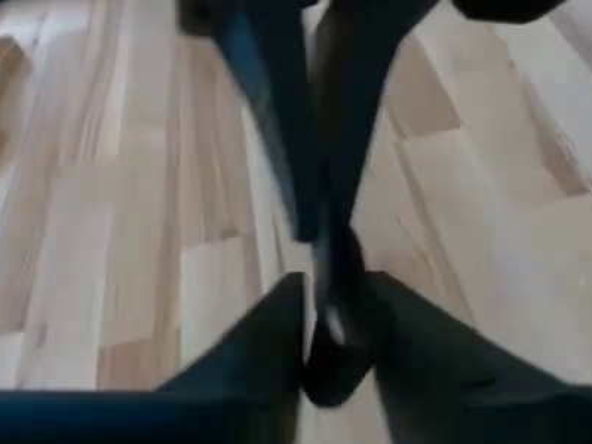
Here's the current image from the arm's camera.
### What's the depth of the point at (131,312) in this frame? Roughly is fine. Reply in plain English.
Along the camera's viewing axis, the point at (131,312) is 253 mm out.

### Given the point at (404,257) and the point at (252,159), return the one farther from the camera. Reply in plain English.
Of the point at (404,257) and the point at (252,159), the one sitting further away is the point at (252,159).

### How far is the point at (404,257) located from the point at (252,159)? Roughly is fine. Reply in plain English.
The point at (404,257) and the point at (252,159) sit about 114 mm from each other.

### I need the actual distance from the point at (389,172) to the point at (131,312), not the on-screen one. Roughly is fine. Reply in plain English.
A straight line from the point at (389,172) to the point at (131,312) would be 161 mm long.

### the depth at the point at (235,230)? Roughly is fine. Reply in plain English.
The point at (235,230) sits 272 mm from the camera.

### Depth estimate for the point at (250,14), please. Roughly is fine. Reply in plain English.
Seen from the camera, the point at (250,14) lies at a depth of 107 mm.

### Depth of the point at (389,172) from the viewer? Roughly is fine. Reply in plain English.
The depth of the point at (389,172) is 275 mm.

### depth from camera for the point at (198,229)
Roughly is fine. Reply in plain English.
By my estimate, the point at (198,229) is 276 mm from the camera.

